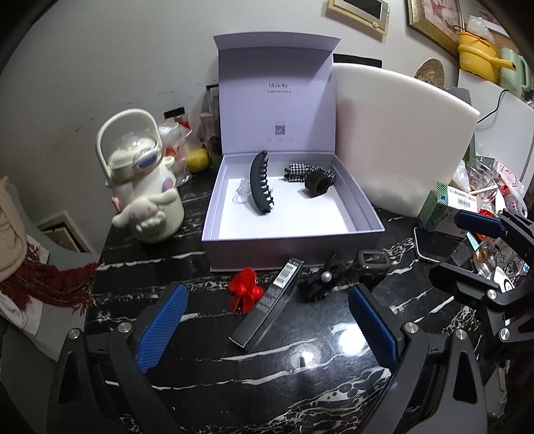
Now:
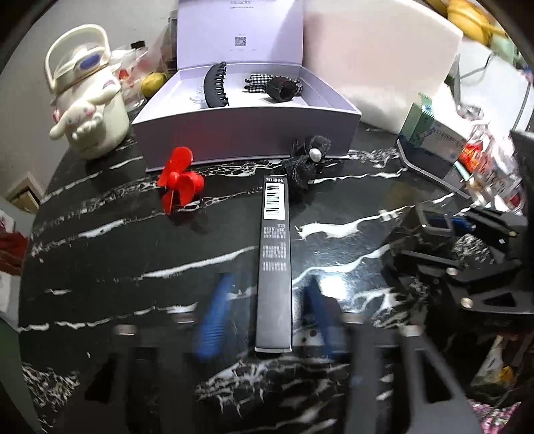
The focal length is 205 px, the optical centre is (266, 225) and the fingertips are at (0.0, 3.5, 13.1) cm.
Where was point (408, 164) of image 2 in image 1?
[420, 255]
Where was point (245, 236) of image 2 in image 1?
[295, 334]
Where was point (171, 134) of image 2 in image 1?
[233, 251]
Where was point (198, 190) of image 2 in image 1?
[258, 298]
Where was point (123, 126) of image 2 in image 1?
[180, 217]
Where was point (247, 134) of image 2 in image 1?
[295, 253]
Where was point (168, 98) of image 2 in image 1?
[219, 194]
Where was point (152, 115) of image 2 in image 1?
[216, 234]
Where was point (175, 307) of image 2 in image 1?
[248, 380]
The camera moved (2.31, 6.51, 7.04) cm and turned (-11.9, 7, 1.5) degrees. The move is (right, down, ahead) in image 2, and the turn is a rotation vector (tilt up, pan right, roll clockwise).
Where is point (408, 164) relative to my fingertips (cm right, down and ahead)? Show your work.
Same point in image 1: (420, 255)
Lens distortion: too large to triangulate
Depth by eye ~ 21.4 cm
Right of the camera ~ 18.8 cm
Down from the camera ~ -8.1 cm
From the fingertips = (right, down, depth) - fingertips = (18.8, -8.1, 21.4) - (0.0, 3.5, 13.1) = (18.8, -11.6, 8.3) cm
Between the fingers? no
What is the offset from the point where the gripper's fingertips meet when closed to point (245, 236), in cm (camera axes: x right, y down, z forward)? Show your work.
Same point in image 1: (295, 334)
Lens distortion: too large to triangulate
Depth by eye ~ 15.0 cm
Right of the camera = (x - centre x) * depth / focal length = (245 - 266) * 15.0 / 205 = -1.5 cm
Down from the camera = (y - centre y) * depth / focal length = (236 - 225) * 15.0 / 205 = 0.8 cm
From the fingertips = (right, down, depth) - fingertips = (-1.5, 0.8, 15.0) - (0.0, 3.5, 13.1) = (-1.5, -2.7, 1.9) cm
Between the fingers? no
